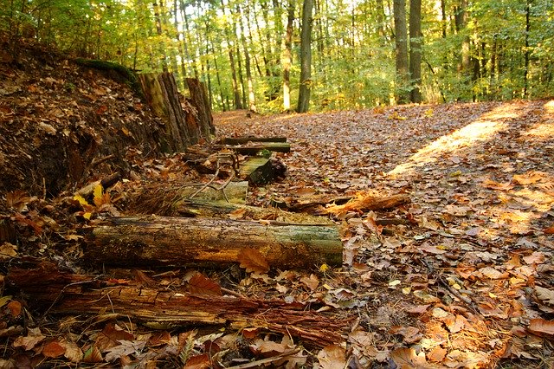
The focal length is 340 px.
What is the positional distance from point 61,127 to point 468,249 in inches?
173

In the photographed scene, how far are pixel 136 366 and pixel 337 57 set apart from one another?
21998 mm

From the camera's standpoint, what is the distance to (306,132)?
367 inches

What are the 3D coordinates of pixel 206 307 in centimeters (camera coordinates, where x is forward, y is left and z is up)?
(212, 44, -77)

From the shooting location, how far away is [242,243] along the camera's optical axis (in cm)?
266

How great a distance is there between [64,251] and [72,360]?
119 cm

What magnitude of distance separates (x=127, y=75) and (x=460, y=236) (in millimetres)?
5908

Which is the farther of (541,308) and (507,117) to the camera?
(507,117)

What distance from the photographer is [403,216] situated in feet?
12.4

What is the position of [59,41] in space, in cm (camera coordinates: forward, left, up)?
(603, 385, 254)

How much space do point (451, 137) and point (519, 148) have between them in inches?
57.0

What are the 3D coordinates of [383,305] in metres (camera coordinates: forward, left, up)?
(2.38, -0.74, -0.84)

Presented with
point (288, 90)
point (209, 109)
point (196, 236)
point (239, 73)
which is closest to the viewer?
point (196, 236)

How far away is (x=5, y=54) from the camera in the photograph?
4621mm

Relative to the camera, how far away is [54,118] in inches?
153

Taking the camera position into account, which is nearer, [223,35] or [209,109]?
[209,109]

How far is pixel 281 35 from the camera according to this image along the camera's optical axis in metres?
20.2

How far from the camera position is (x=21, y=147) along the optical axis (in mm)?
3277

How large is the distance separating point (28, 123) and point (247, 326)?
3227 mm

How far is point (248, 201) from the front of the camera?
4.25 m

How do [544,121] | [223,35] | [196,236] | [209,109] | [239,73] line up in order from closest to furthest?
[196,236] → [544,121] → [209,109] → [223,35] → [239,73]

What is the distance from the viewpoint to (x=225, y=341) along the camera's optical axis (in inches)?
76.7

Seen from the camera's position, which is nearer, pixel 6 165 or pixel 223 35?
pixel 6 165
